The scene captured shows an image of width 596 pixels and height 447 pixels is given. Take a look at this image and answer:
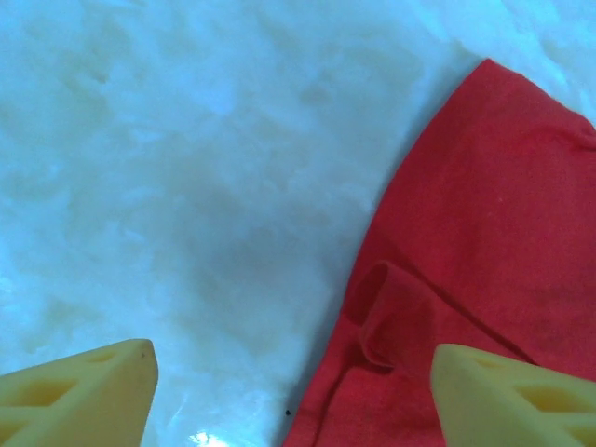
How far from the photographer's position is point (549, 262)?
17.1 centimetres

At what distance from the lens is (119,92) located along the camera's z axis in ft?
0.52

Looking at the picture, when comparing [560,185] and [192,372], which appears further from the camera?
[560,185]

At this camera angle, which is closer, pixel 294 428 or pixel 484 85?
pixel 294 428

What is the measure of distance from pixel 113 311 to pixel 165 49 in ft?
0.38

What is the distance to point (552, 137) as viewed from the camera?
17.7cm

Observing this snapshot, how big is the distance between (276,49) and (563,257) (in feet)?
0.55

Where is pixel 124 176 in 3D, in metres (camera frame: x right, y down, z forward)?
(-0.072, -0.021, 0.156)

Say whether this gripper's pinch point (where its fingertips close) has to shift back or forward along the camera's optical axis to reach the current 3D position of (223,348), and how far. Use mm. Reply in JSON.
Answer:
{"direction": "forward", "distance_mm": 59}

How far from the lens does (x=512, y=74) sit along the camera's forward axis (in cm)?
17.8

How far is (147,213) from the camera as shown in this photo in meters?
0.16

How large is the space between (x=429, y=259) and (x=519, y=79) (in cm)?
10.1

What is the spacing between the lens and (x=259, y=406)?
151 mm

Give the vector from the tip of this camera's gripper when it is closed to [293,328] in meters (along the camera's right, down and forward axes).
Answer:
(0.000, 0.009, 0.062)

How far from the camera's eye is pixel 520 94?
0.18 m

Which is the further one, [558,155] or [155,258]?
[558,155]

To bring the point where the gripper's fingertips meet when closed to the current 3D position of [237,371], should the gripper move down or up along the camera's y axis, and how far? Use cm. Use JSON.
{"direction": "down", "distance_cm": 2.6}

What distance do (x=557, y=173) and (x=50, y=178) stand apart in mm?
232

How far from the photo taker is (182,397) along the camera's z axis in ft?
0.49

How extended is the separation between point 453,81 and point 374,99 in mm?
41

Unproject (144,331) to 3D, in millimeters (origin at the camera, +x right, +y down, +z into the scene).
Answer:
(-61, 44, 151)

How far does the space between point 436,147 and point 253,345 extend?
12.2 centimetres

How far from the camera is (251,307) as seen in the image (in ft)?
0.51

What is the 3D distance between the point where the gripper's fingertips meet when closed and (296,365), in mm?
66

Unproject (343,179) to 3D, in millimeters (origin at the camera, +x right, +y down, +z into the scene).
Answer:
(23, -21, 166)
